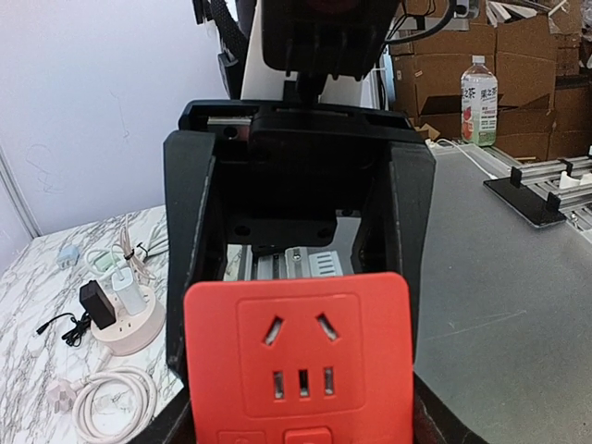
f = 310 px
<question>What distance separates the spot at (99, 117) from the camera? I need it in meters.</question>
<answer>About 0.595m from the camera.</answer>
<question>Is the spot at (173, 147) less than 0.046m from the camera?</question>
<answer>No.</answer>
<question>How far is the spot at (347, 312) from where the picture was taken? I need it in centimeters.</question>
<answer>The depth is 7.4cm.</answer>
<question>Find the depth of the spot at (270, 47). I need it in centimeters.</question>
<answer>Around 8.1cm.</answer>
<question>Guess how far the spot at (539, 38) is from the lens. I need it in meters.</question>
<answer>The camera is 1.495m from the spot at (539, 38).</answer>
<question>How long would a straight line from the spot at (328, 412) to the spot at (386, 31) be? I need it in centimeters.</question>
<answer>It comes to 10.2cm.</answer>
